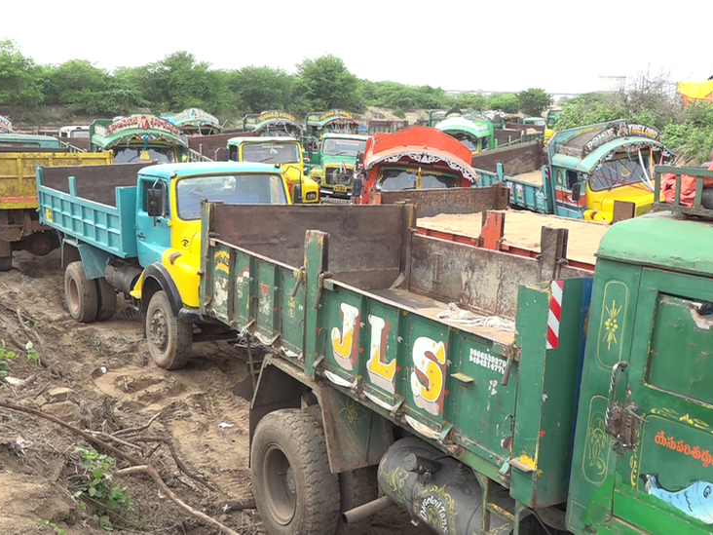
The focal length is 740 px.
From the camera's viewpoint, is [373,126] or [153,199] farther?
[373,126]

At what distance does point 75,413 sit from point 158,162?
951 cm

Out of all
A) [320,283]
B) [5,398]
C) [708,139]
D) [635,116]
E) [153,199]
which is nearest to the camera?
[320,283]

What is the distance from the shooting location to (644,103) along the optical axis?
2505 cm

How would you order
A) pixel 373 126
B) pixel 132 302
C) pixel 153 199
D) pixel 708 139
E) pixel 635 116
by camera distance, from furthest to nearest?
pixel 373 126 > pixel 635 116 > pixel 708 139 > pixel 132 302 > pixel 153 199

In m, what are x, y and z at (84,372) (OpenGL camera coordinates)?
(-3.04, -1.18, -8.27)

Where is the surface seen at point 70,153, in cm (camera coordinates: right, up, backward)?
(-500, 199, -1292)

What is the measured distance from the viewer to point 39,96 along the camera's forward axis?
50.7 meters

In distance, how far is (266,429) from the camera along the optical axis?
5.08m

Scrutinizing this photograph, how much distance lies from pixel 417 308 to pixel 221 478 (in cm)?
210

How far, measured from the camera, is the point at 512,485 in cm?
323

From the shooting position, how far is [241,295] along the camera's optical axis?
18.8 ft

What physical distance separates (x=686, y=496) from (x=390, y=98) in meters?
71.8

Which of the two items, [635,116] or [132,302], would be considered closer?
[132,302]

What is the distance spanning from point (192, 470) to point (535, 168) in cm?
1492

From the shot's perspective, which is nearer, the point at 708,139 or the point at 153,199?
the point at 153,199

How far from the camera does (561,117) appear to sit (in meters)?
30.7

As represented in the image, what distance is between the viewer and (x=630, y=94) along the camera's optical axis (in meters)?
25.6

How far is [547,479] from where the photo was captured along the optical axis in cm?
315

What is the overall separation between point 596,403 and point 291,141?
15104 millimetres

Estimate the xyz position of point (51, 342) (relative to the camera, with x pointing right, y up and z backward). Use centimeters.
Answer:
(-378, -93, -914)

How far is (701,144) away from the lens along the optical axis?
19.1 meters

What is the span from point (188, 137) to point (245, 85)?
139 feet
